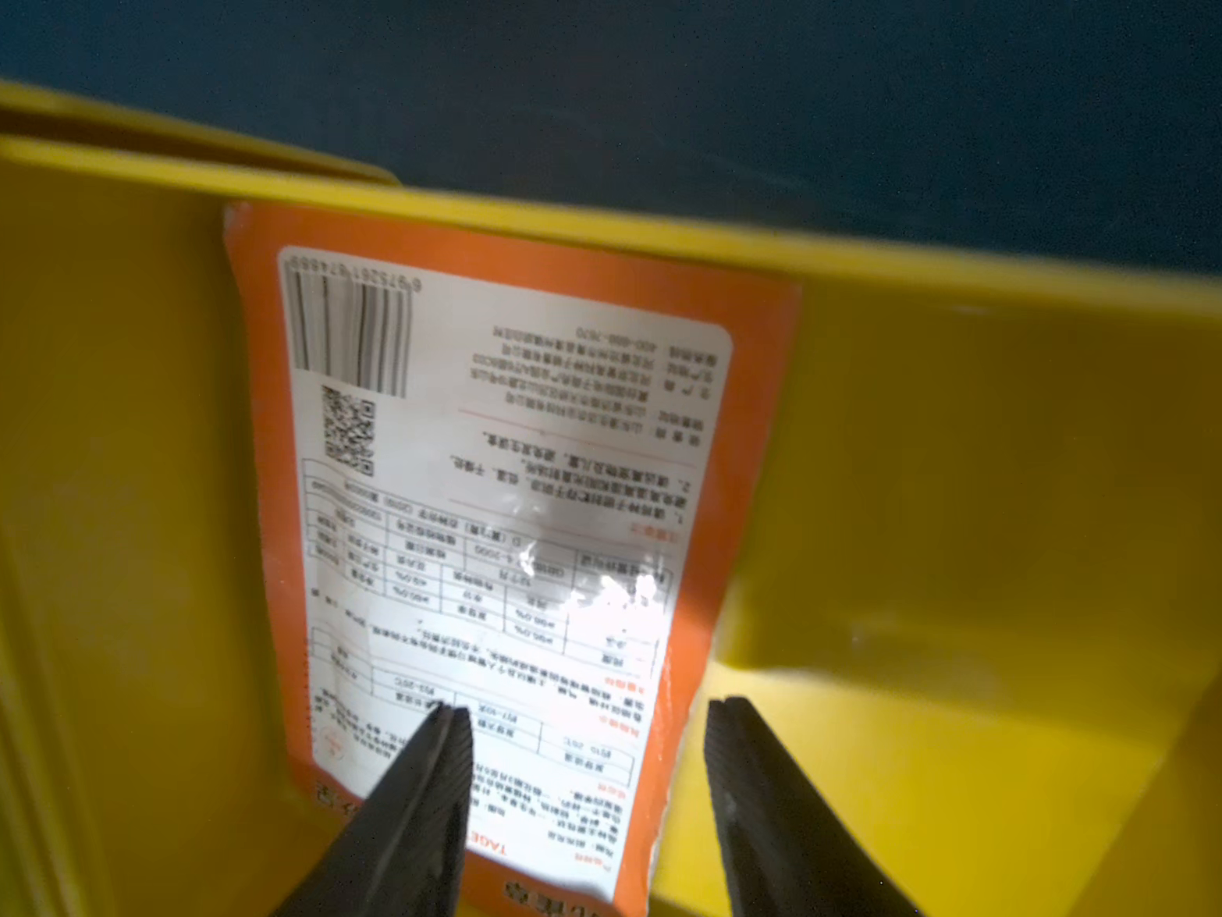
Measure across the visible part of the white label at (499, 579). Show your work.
Actual span ≈ 7.6 cm
Endpoints: (304, 541), (672, 614)
Span in pixels = √((672 − 304)² + (614 − 541)²) = 375 px
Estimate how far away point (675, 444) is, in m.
0.086
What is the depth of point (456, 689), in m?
0.110
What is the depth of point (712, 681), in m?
0.112
